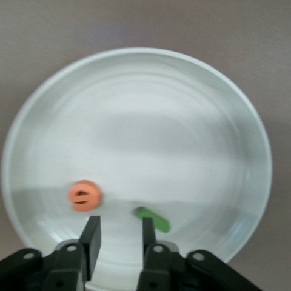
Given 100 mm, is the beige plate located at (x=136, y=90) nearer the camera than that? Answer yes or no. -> no
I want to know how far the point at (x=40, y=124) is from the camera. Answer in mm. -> about 166 mm
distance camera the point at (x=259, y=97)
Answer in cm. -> about 18.7 cm
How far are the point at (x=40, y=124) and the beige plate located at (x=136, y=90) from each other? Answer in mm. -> about 74 mm
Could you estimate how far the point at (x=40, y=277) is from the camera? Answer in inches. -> about 4.0 in
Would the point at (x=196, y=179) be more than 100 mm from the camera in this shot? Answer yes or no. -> yes
